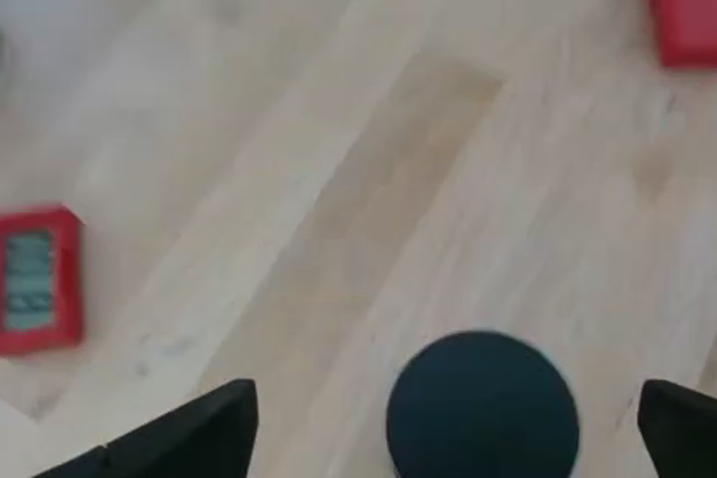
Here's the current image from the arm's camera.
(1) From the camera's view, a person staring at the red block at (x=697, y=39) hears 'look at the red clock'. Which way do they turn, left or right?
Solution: Left.
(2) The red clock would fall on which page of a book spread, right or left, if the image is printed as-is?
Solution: Left.
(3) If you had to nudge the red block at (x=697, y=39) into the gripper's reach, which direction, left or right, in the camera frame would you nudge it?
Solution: Left.
